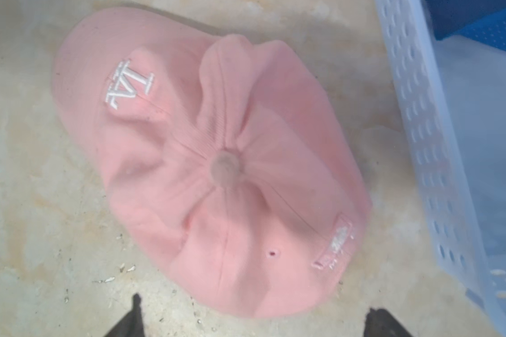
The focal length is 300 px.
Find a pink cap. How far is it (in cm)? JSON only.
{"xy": [199, 119], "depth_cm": 15.9}
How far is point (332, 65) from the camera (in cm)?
23.9
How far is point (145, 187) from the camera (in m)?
0.165
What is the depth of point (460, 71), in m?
0.219
